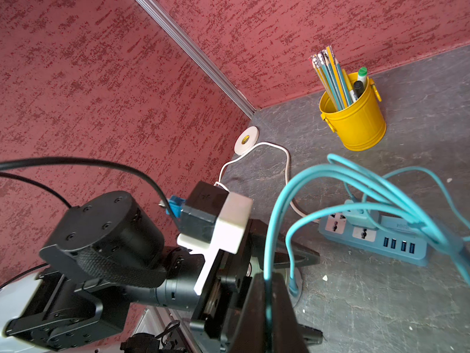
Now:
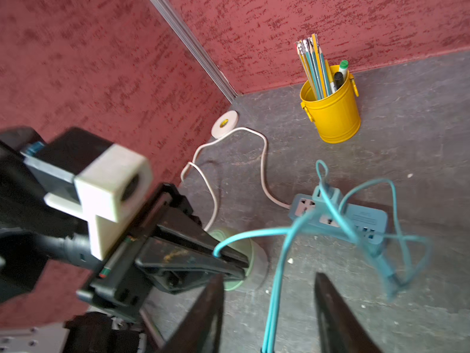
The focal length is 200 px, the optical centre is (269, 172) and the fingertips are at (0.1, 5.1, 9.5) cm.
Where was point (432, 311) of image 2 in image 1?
out of view
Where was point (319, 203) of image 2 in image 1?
[350, 217]
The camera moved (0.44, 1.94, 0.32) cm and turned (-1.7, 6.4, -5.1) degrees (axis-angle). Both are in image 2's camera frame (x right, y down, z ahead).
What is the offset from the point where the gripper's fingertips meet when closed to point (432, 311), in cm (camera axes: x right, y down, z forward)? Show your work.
In image 1: out of view, so can't triangulate
Depth by eye ≈ 23.7 cm
Right of the camera ≈ 19.4 cm
Down from the camera ≈ 15.3 cm
From the fingertips = (right, down, depth) - fingertips = (19.4, 15.3, 23.7) - (0.1, 5.1, 9.5) = (19.3, 10.2, 14.2) cm
Between the fingers? no
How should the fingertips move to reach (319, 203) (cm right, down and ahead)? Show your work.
In image 1: (350, 217)
Lens distortion: small
Without the rotation = (350, 217) rotated by (1.7, -6.4, 5.1) degrees = (321, 215)
Disparity in y = 215 - 203 = 12 px
Pixels from centre = 215 - 172 = 43 px
Depth = (focal length * move down - pixels from centre * move ahead) / disparity = (200 * 1.94 - 43 * 0.32) / 12 = (388 - 13.76) / 12 = 374.24 / 12 = 31.2 cm
Right of the camera ≈ 7.7 cm
Down from the camera ≈ 4.5 cm
From the fingertips = (right, down, depth) - fingertips = (7.7, 4.5, 31.2) - (0.1, 5.1, 9.5) = (7.6, -0.6, 21.7) cm
Between the fingers? no
